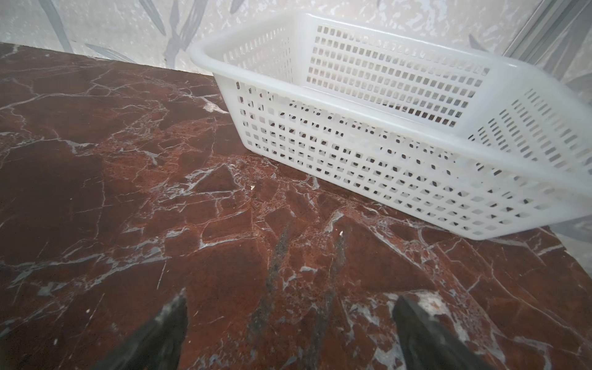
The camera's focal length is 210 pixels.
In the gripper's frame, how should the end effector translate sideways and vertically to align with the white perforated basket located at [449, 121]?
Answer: right 256 mm; up 25 mm
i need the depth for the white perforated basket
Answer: 327 mm
